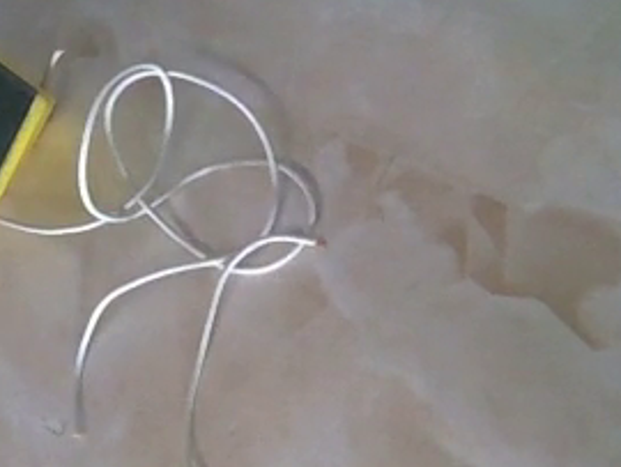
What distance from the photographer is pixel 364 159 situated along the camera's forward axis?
23.0cm

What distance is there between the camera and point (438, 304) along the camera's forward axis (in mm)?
213

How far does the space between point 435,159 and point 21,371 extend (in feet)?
0.40

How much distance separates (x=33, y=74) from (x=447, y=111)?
0.13 meters

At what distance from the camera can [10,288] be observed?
0.830ft

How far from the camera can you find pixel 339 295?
0.22m

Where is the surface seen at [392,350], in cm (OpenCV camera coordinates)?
(1.9, 2.7, 21.3)

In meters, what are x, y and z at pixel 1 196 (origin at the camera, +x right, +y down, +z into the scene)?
(-0.087, -0.011, 0.263)

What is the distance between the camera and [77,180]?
0.26m

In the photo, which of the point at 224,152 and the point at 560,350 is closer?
the point at 560,350

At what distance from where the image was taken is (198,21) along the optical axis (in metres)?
0.26

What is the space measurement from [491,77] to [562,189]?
0.117 feet

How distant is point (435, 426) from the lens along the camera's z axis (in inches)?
8.07

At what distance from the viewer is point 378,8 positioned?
9.54 inches

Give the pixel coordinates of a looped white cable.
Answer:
(270, 242)

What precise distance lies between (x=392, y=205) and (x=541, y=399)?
0.193 feet

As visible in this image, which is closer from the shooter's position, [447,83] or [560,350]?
[560,350]
